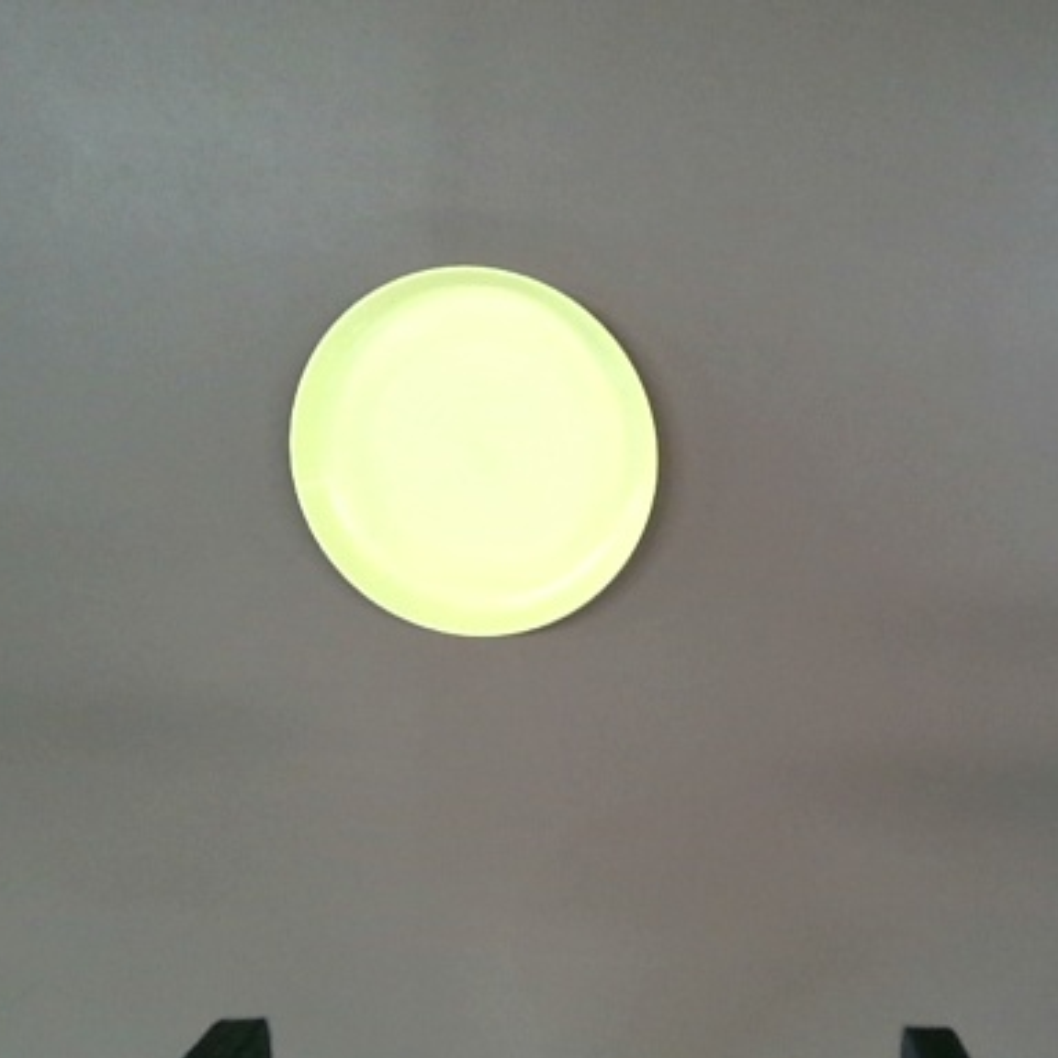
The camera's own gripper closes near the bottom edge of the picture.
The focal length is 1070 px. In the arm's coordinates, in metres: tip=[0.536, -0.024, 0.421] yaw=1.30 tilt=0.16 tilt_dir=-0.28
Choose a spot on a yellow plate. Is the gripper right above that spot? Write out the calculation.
Yellow plate: pixel (475, 425)
Where the gripper would land: (640, 561)
Error right in the image ≈ -0.083 m
Error up in the image ≈ 0.072 m
Image right, in the arm's axes = (cos(yaw), sin(yaw)) = (cos(1.30), sin(1.30)) = (0.267, 0.964)
Image up, in the arm's axes = (-sin(yaw), cos(yaw)) = (-0.964, 0.267)
Move = error right * image right + error up * image up = -0.083 * (0.267, 0.964) + 0.072 * (-0.964, 0.267) = (-0.092, -0.061) m
Target = tip + move = (0.536, -0.024) + (-0.092, -0.061) = (0.444, -0.085) m
Distance to move = sqrt((-0.092)^2 + (-0.061)^2) = 0.110 m
Lined up (within 0.02 m)? 0.110 >= 0.02, so no
